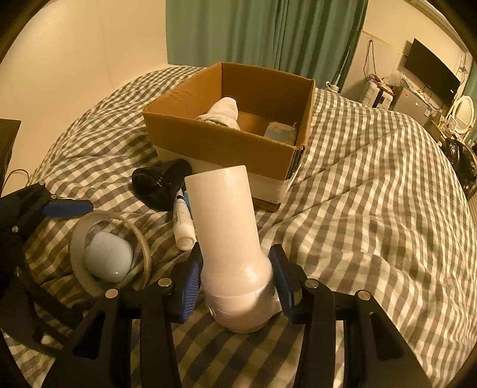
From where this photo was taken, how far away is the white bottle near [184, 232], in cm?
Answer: About 16.0 centimeters
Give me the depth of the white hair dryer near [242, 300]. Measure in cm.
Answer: About 8.0 centimeters
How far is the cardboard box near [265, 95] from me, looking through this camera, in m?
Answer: About 0.305 meters
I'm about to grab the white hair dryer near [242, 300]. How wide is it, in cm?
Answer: About 2.9 centimeters
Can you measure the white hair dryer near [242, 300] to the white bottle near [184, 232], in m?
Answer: About 0.097 meters
